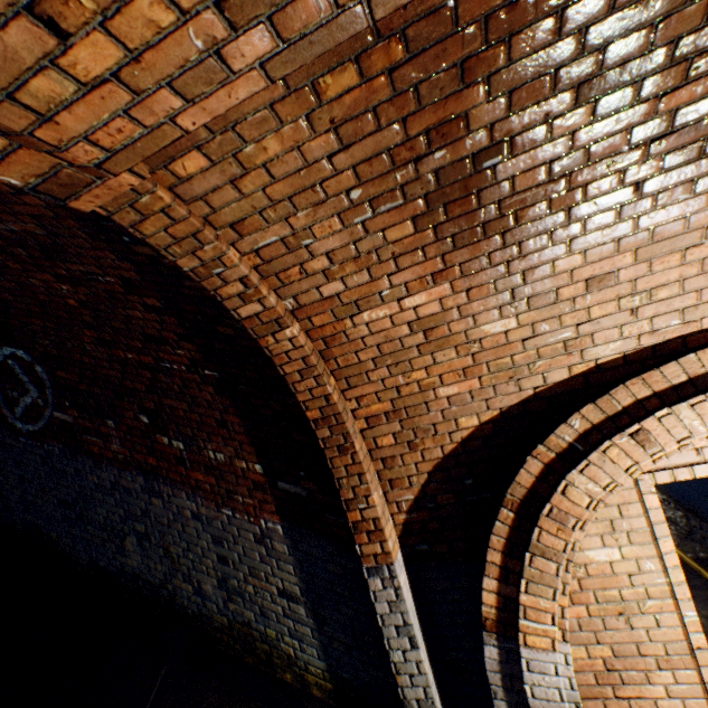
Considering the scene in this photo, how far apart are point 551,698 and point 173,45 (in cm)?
364

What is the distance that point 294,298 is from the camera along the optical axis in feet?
6.95

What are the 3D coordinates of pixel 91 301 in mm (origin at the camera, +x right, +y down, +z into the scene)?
(-2155, -429, 2924)

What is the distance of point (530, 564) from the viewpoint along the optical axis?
2.28 m

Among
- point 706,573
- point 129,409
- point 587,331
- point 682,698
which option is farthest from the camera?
point 706,573

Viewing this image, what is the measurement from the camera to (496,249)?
191 cm

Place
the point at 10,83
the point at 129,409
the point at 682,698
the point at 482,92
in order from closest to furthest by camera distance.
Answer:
the point at 10,83 → the point at 482,92 → the point at 682,698 → the point at 129,409

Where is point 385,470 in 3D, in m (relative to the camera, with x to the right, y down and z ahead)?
(0.24, 0.91, 2.80)

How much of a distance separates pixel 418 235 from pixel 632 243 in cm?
112

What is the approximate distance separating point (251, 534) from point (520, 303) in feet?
9.75

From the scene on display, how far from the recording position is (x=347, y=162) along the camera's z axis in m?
1.47

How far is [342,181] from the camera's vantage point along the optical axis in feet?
5.08

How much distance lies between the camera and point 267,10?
84 centimetres

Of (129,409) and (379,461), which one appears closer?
(379,461)

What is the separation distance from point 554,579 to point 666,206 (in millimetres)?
2203

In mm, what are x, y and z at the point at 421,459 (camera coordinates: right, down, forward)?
(508, 799, 2714)

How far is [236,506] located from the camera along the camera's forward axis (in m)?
3.30

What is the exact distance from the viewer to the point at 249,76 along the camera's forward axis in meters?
0.99

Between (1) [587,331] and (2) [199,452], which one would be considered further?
(2) [199,452]

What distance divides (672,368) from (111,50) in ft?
9.27

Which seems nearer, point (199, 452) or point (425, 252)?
point (425, 252)

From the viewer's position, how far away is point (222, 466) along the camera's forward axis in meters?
3.31

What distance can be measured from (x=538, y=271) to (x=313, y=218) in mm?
1264
